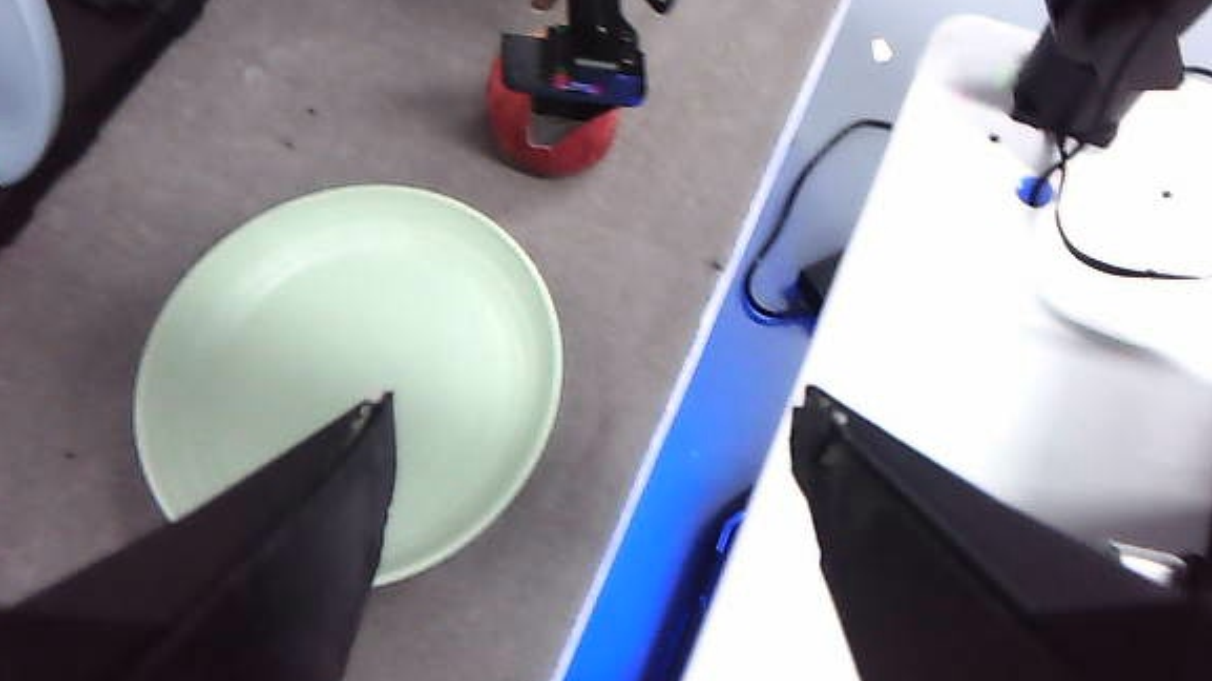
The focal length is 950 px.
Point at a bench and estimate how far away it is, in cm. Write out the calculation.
Position in the image: (330, 80)
Edges: (174, 49), (714, 281)
Size in the image = √((714 − 174)² + (281 − 49)²) = 588 px
Real size ≈ 34.6 cm
Depth = focal length × real size / size in the image = 950 × 34.6 / 588 = 55.9 cm
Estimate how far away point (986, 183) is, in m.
0.51
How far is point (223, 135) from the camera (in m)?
0.54
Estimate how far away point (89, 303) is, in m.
0.50
